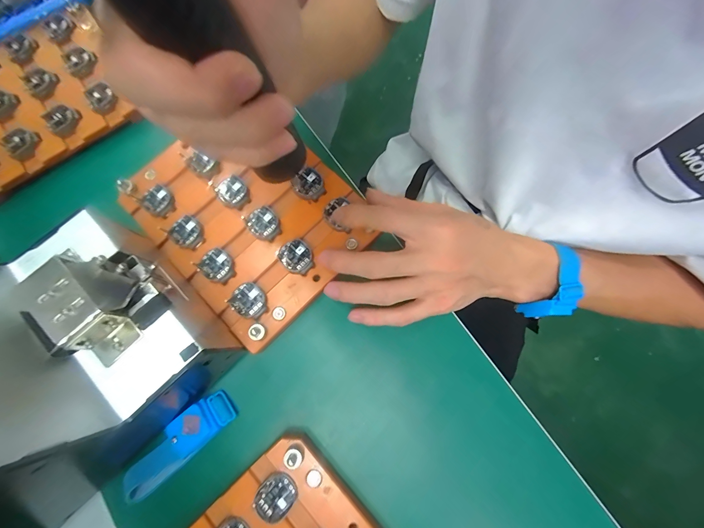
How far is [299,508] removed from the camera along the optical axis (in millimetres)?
213

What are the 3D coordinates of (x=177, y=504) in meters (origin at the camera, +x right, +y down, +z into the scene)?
(-0.128, 0.177, 0.232)

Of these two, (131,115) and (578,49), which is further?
(131,115)

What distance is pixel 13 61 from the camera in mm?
301

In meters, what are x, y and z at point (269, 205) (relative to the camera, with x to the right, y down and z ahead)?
(-0.069, -0.049, 0.264)

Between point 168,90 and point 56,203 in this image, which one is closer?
point 168,90

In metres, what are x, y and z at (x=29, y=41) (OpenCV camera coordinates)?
(-0.314, -0.217, 0.307)

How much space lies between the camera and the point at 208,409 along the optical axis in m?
0.231

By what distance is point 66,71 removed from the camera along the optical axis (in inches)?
11.90

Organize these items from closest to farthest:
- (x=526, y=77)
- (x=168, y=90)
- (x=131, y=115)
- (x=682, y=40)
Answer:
(x=168, y=90), (x=682, y=40), (x=526, y=77), (x=131, y=115)

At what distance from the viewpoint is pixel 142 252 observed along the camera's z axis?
0.832ft

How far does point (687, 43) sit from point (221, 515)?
381 millimetres

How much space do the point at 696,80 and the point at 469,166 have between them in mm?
169

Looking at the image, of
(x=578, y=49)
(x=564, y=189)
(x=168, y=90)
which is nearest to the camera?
(x=168, y=90)

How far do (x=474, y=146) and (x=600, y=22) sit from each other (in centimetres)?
12.4

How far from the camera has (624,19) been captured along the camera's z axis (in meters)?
0.168

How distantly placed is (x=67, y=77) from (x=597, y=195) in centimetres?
47.2

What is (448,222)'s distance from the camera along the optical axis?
0.726 feet

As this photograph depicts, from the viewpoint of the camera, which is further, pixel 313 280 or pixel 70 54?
pixel 70 54

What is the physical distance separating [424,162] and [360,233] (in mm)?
234

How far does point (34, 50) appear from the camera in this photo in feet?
1.006

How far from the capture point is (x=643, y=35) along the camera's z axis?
165mm

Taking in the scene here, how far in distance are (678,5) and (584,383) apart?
44.48 inches
